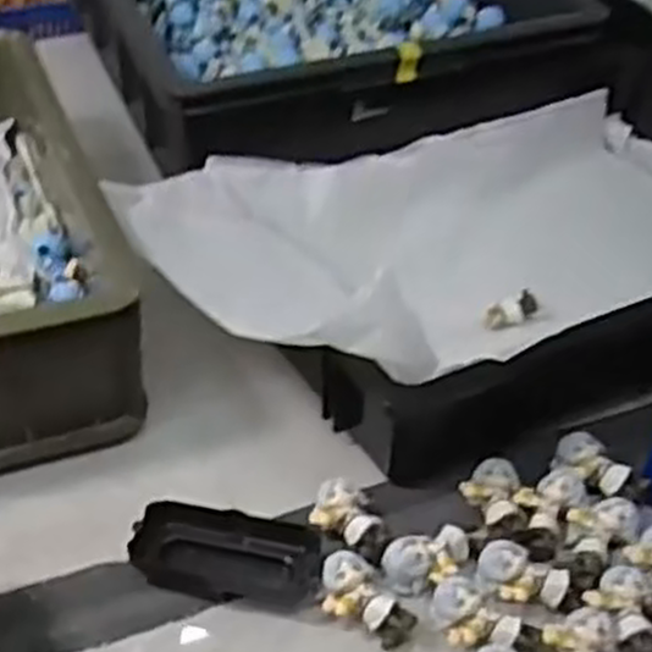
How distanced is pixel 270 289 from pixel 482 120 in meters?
0.34

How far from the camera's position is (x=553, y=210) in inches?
33.07

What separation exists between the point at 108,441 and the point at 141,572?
0.380ft

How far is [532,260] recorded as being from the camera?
83.2cm

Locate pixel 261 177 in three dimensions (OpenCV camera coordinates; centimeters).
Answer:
(-5.2, -11.1, 77.7)

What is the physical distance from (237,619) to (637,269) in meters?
0.47

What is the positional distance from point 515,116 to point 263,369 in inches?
13.53

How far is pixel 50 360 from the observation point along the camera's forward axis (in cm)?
59.2

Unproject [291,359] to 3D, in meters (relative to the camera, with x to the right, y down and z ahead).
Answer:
(-0.027, 0.027, 0.733)

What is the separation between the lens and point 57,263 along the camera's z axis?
28.75 inches

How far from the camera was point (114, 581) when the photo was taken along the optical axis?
55.7 cm

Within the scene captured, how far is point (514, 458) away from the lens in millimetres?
640

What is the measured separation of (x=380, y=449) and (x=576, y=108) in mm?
410

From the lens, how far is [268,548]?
1.855ft

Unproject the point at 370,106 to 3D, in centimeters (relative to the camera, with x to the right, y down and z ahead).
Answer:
(3.4, -17.9, 86.5)

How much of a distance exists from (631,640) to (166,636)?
0.848ft

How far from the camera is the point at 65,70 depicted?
1098 mm

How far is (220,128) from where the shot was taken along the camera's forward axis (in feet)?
2.70
